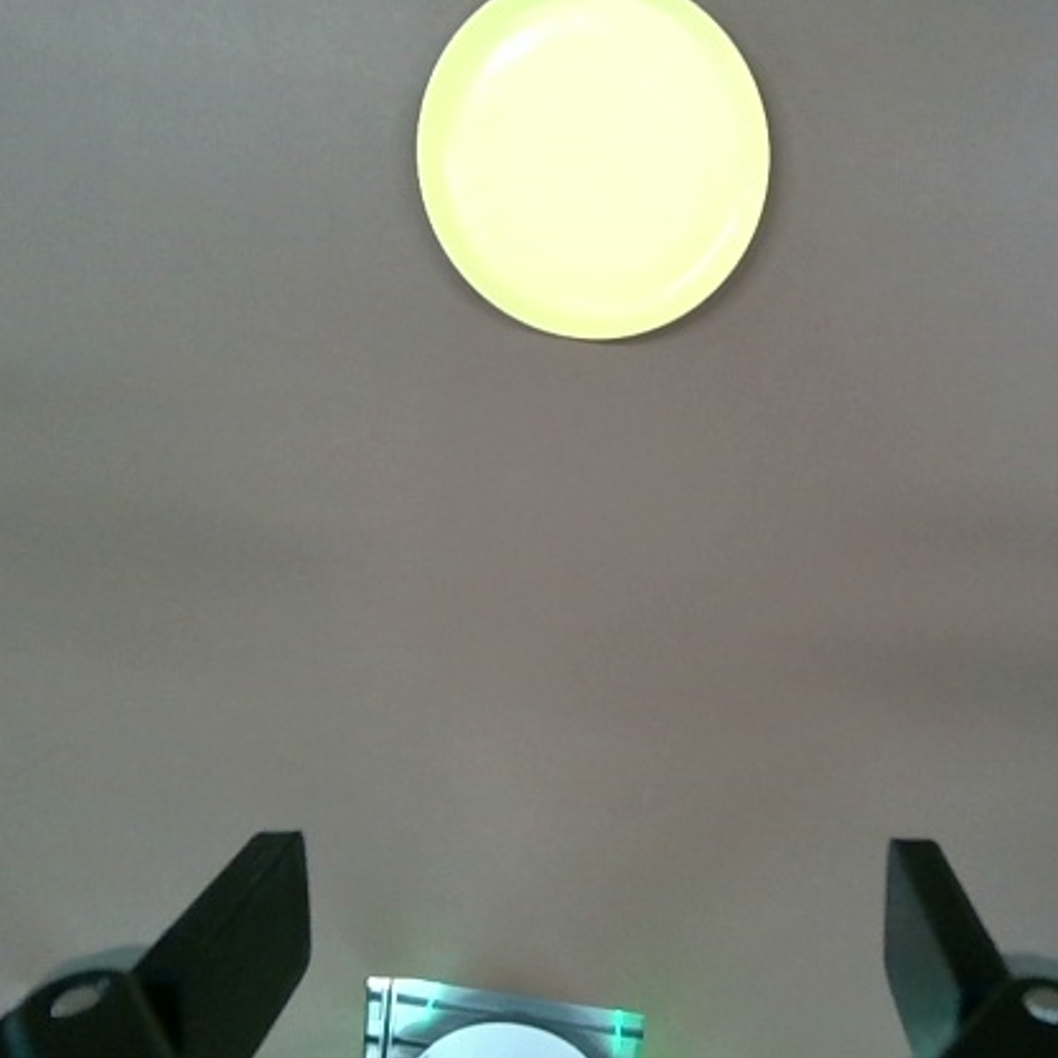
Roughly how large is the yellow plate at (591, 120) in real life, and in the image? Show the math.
Real size: about 18.6 cm
Edge pixels: (464, 24), (721, 281)
Size in the image = sqrt((721 - 464)^2 + (281 - 24)^2) = 363 px
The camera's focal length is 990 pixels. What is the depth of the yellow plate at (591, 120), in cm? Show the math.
Depth = focal length * real size / size in the image = 990 * 18.6 / 363 = 50.7 cm
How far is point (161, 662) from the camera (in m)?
0.62
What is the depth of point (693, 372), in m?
0.56
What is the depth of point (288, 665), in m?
0.62
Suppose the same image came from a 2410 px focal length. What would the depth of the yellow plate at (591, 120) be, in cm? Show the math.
Depth = focal length * real size / size in the image = 2410 * 18.6 / 363 = 123.5 cm
